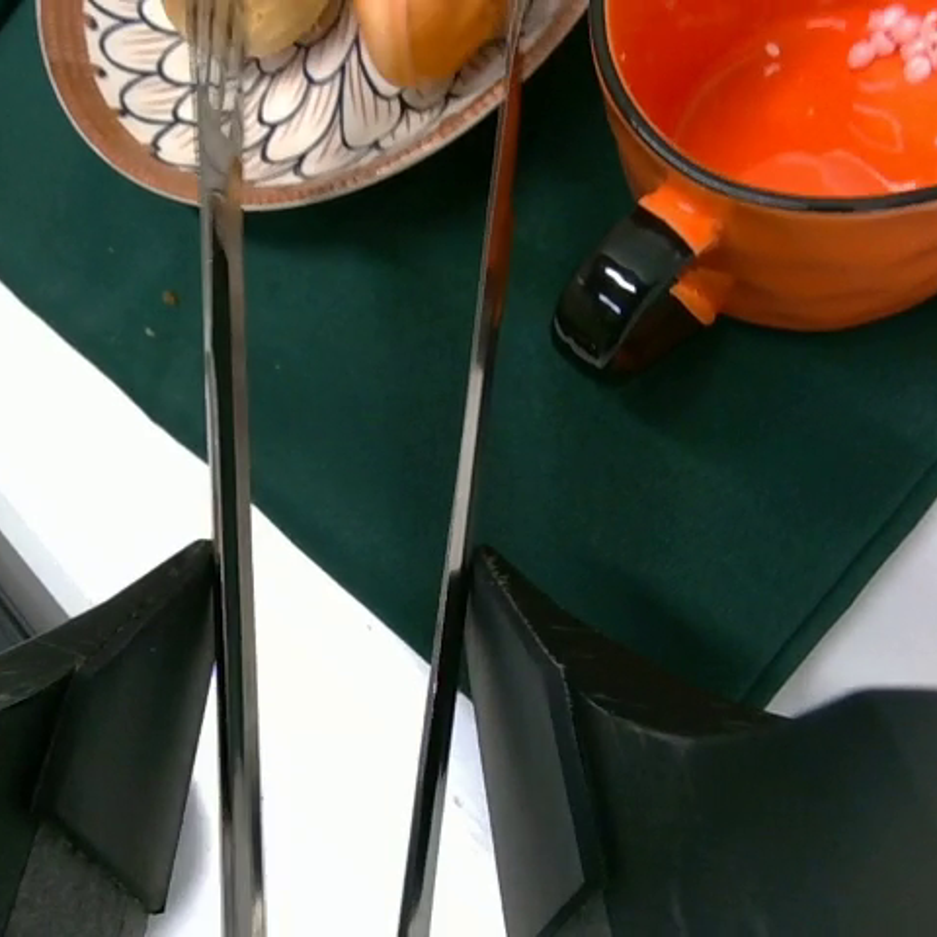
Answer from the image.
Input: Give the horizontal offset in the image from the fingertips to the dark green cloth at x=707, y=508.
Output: right by 8.9 centimeters
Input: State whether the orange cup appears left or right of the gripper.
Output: right
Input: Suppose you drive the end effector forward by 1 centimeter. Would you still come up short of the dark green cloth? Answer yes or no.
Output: yes
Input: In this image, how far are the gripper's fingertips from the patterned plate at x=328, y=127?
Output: 15.2 centimeters
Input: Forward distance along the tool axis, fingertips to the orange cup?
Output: 3.2 centimeters
